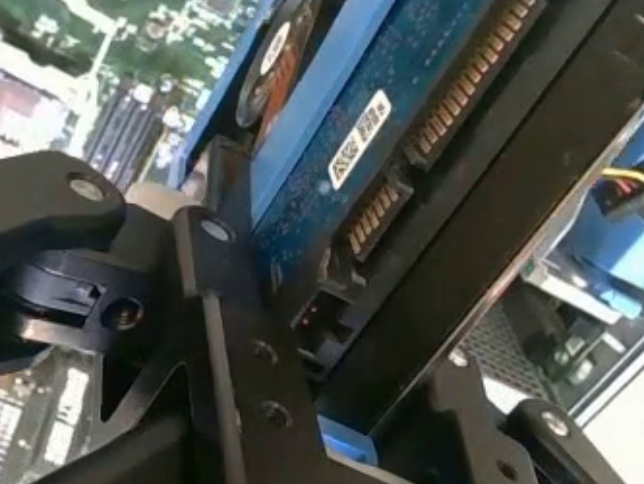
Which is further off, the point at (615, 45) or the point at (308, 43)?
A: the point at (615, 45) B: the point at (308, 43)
B
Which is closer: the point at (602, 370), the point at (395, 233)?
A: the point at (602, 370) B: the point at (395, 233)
B
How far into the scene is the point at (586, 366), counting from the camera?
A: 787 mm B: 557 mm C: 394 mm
C
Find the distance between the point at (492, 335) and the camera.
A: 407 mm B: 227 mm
A
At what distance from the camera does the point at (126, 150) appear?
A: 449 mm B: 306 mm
A
